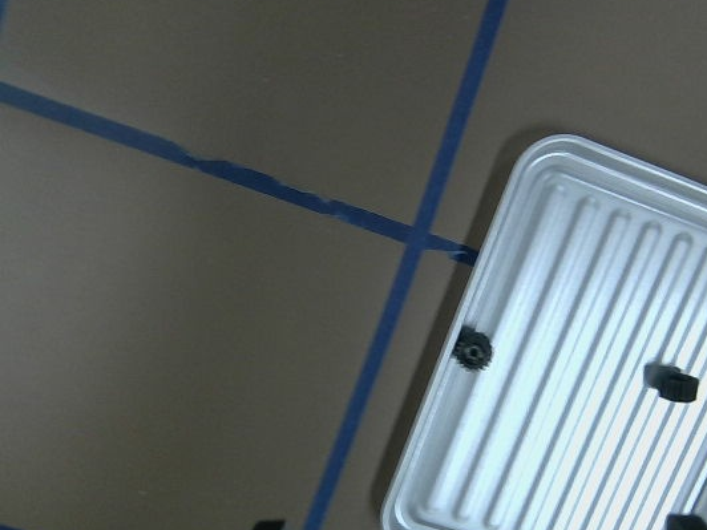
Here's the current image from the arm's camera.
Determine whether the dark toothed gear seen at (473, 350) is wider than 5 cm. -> no
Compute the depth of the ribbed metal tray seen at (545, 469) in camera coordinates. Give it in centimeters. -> From the lens, the ribbed metal tray seen at (545, 469) is about 37.2 cm away.
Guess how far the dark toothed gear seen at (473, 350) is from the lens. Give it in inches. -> From the lens, the dark toothed gear seen at (473, 350) is about 13.6 in away.
